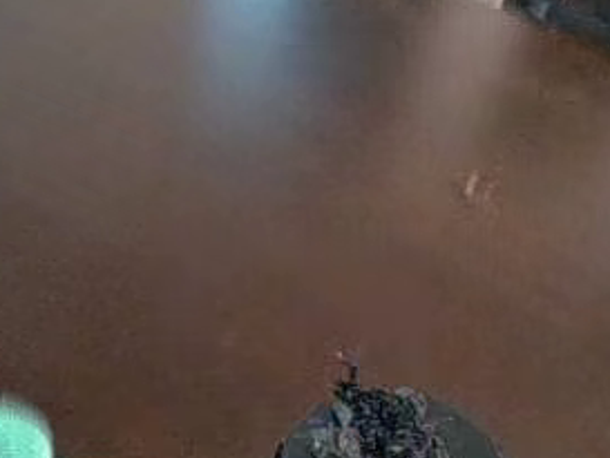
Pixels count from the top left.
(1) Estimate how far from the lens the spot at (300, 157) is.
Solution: 465 millimeters
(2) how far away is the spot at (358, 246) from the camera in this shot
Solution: 403 millimeters
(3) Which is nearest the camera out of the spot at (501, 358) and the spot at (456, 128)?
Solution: The spot at (501, 358)
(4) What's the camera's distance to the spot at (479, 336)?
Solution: 357 millimeters
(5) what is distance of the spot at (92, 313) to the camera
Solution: 305 millimeters
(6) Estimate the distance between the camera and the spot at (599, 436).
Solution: 310 millimeters
